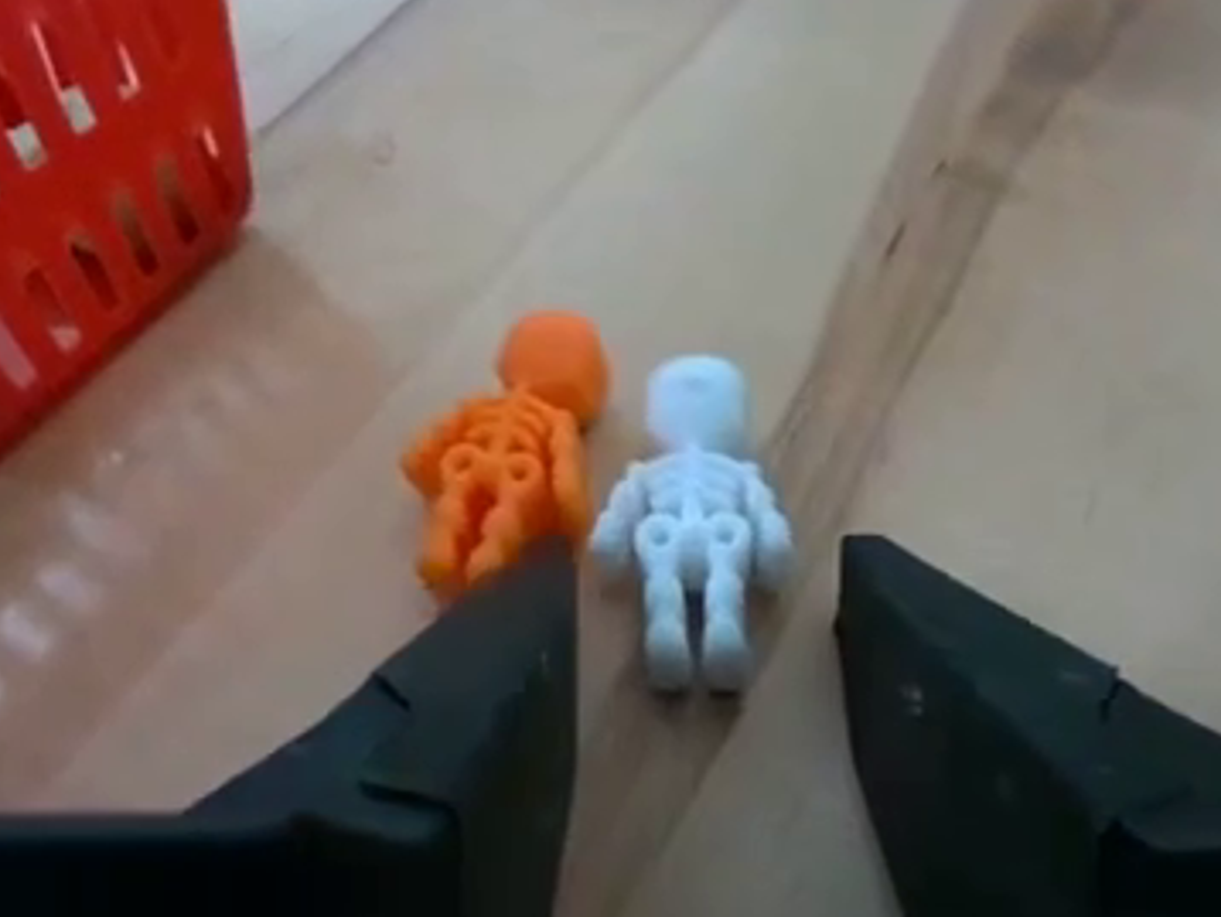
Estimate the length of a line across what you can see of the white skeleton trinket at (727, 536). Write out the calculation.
Real size ≈ 1.9 cm
Opposite edges: (613, 495), (789, 559)
Size in pixels = √((789 - 613)² + (559 - 495)²) = 187 px
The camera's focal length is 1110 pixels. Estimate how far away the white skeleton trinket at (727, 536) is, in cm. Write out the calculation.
Depth = focal length · real size / size in pixels = 1110 · 1.9 / 187 = 11.3 cm
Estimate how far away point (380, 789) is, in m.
0.06
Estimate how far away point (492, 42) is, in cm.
18.3
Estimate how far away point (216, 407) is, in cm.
13.9
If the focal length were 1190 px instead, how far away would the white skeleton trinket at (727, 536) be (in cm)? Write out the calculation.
Depth = focal length · real size / size in pixels = 1190 · 1.9 / 187 = 12.1 cm
